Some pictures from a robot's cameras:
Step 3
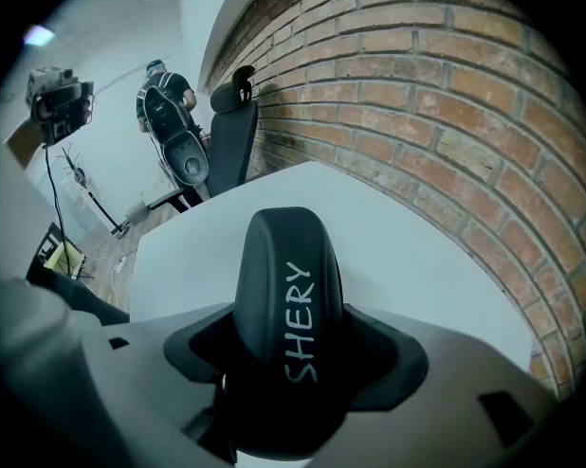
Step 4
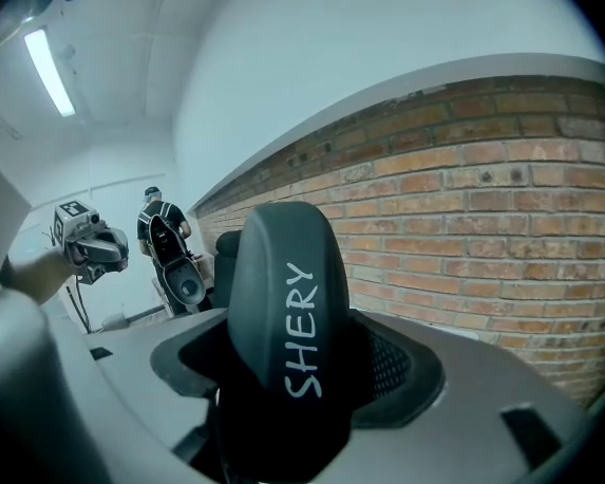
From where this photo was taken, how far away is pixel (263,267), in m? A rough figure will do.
0.09
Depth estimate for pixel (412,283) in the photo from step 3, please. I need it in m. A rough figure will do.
0.18
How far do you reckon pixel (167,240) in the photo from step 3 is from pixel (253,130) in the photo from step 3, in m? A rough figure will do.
0.40
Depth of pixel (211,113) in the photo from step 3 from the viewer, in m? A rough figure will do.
1.52
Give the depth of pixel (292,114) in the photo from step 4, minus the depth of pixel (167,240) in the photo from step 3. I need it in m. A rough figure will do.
0.14
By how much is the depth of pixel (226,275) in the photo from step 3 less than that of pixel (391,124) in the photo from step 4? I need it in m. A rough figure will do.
0.15
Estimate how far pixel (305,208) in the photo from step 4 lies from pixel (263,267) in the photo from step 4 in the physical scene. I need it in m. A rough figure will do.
0.05
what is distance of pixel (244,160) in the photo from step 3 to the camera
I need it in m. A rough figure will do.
0.45
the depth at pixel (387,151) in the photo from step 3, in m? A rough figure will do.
0.26
